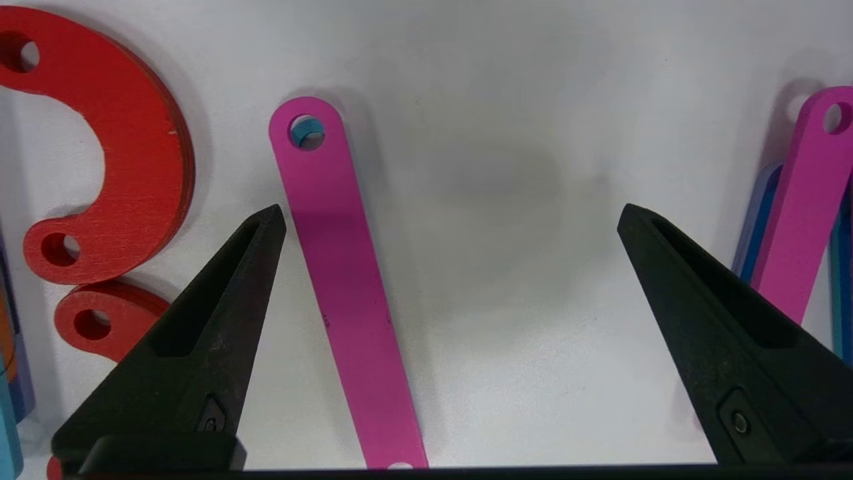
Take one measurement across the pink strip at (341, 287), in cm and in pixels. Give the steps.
Real span ≈ 2.0 cm
Opposite edges: (315, 295), (381, 276)
Span in pixels = sqrt((381 - 315)^2 + (295 - 276)^2) = 69 px
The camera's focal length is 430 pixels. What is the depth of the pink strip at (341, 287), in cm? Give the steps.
Depth = focal length * real span / span in pixels = 430 * 2.0 / 69 = 12.5 cm
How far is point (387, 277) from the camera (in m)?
0.138
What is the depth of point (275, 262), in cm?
11.5
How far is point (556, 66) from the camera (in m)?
0.128
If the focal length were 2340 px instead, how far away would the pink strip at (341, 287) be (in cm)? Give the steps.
Depth = focal length * real span / span in pixels = 2340 * 2.0 / 69 = 67.8 cm
